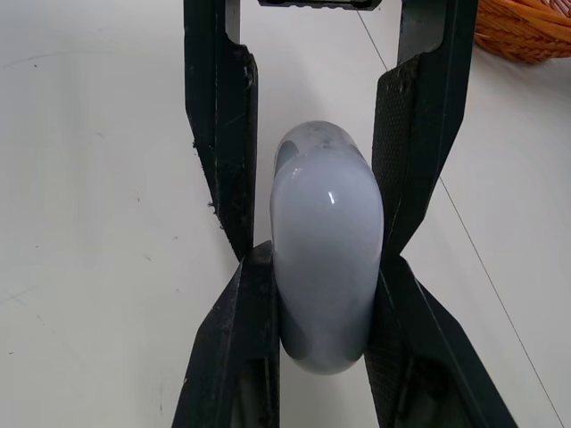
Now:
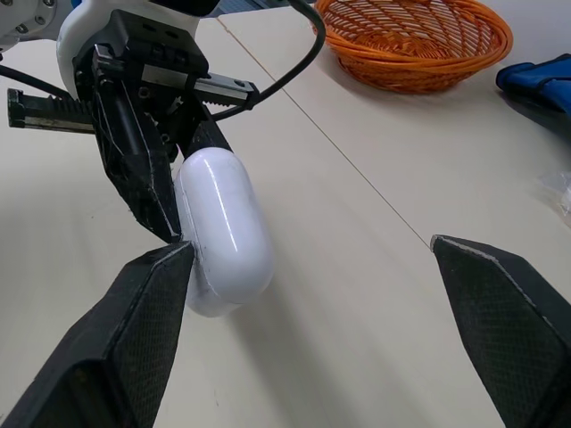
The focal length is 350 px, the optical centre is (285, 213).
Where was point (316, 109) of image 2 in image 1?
[376, 33]
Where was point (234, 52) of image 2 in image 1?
out of view
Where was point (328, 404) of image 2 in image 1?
out of view
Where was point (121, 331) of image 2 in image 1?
on the gripper
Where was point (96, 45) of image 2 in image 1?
out of view
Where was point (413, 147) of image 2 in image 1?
[481, 127]
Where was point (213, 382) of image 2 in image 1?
[141, 407]
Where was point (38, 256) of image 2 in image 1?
out of view
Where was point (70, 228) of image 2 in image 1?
out of view
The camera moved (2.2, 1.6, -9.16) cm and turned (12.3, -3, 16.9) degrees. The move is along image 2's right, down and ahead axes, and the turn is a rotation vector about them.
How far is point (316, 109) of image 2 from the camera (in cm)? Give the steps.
In image 1: (376, 33)
Lens distortion: small
Corrected for the turn = (376, 33) rotated by (-12.3, 3, -16.9) degrees = (345, 98)
Parallax in x = 345 - 316 = 29 px
Pixels from centre = 345 - 285 = 60 px
Depth = (focal length · move right - pixels from centre · move ahead) / parallax = (350 · 2.2 - 60 · (-9.16)) / 29 = (770 - (-549.6)) / 29 = 1319.6 / 29 = 45.5 cm
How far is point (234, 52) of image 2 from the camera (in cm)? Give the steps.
In image 1: out of view, so can't triangulate
Depth by eye ≈ 53.1 cm
